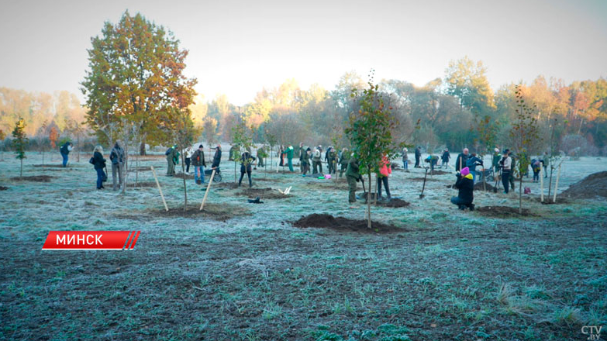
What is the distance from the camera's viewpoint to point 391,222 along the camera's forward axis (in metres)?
10.3

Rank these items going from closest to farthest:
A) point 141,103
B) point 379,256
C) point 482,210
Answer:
point 379,256
point 482,210
point 141,103

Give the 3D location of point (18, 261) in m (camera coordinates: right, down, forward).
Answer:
(-4.80, 1.54, 6.38)

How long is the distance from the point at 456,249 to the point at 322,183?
13008mm

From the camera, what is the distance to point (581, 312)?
4.45 meters

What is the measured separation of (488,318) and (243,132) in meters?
16.6

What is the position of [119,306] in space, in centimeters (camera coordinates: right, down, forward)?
(-228, 169, 470)

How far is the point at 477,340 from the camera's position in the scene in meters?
3.89

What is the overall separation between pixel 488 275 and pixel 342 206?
7247 millimetres

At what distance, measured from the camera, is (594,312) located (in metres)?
4.44

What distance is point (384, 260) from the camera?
659cm

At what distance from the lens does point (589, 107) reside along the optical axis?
7067cm

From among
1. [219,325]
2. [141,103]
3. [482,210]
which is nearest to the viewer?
[219,325]

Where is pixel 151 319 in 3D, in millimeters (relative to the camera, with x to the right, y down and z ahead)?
(-1757, 1726, 4378)

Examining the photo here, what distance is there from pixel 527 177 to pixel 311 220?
2081 centimetres

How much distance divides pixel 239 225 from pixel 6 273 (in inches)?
192

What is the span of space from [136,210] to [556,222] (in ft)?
39.1

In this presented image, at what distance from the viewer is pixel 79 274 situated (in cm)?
584

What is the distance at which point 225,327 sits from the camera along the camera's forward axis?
4.20 meters

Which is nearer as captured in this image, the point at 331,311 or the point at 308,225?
the point at 331,311

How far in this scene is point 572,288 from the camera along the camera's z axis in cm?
522

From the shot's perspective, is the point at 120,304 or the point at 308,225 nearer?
the point at 120,304
